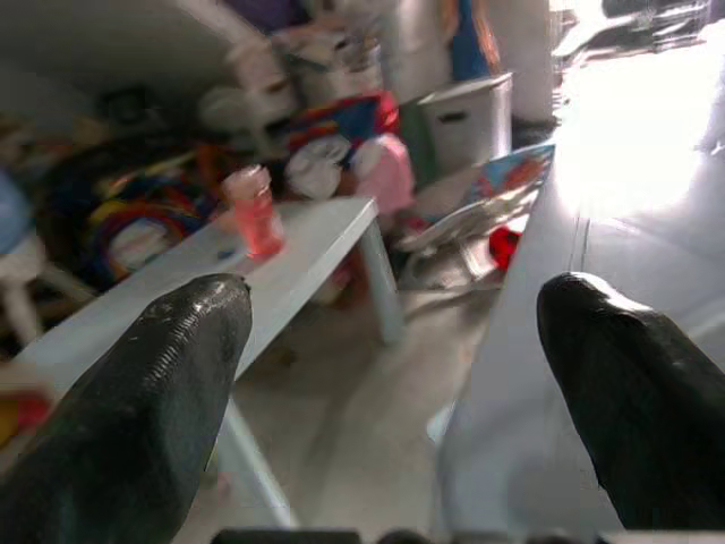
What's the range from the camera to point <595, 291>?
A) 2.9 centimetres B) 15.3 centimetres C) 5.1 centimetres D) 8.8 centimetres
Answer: D)
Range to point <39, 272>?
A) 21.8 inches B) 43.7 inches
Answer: B)
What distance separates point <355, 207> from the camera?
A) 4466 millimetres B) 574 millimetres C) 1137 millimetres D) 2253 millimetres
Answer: C)
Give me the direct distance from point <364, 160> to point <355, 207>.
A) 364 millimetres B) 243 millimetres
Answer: B)
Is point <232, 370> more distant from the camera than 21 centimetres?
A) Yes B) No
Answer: B)
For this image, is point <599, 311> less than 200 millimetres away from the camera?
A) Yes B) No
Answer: A)
